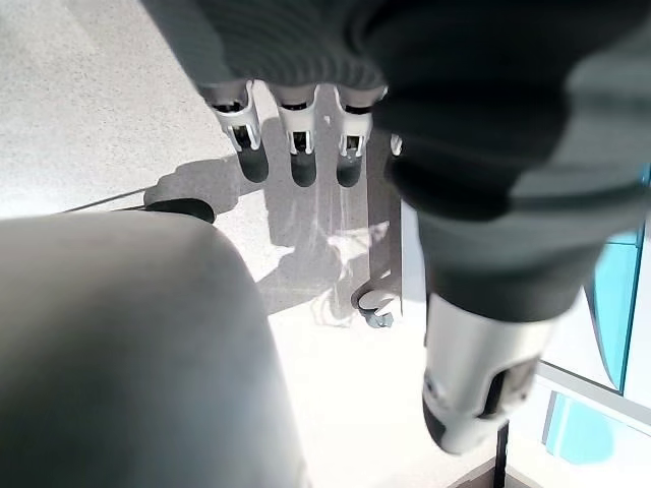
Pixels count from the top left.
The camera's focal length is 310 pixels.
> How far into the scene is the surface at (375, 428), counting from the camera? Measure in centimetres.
~100.1 centimetres
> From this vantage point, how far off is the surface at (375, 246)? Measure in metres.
~0.863 metres
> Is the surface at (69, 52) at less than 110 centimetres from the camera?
yes
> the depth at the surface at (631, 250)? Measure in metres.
~0.352 metres
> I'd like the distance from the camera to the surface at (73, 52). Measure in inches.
~21.2 inches
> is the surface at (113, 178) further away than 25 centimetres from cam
yes
